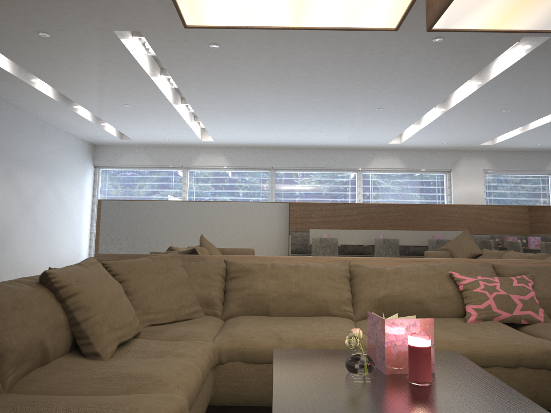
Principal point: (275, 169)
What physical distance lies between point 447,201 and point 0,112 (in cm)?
785

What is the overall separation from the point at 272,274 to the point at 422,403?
1.40m

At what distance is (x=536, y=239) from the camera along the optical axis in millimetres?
2837

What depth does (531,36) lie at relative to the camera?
435 cm

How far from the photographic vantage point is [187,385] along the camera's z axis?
143 cm

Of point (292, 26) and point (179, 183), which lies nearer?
point (292, 26)

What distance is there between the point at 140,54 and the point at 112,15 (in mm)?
1089

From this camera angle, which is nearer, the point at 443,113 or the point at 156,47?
the point at 156,47

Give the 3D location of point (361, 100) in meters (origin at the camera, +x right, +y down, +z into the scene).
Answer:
(1.09, -0.87, 6.02)

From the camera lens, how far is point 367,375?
4.53 ft

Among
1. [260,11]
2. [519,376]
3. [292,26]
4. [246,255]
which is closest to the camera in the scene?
[519,376]

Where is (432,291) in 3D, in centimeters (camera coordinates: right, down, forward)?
(80, 63, 244)

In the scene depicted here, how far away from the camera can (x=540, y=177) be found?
956cm

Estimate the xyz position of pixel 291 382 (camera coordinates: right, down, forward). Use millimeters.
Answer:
(46, 593, 1324)

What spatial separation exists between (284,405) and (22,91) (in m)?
5.86

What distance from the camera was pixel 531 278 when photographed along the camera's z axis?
8.17 ft

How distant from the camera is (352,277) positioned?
8.43ft

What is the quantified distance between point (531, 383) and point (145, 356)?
1.52m

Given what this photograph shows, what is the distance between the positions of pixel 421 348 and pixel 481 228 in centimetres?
174

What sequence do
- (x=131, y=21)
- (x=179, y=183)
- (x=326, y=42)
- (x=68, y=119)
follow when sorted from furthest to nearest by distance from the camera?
(x=179, y=183)
(x=68, y=119)
(x=326, y=42)
(x=131, y=21)

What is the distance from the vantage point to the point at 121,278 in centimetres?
217

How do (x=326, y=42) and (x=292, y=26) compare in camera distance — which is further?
(x=326, y=42)

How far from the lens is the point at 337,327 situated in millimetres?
2159
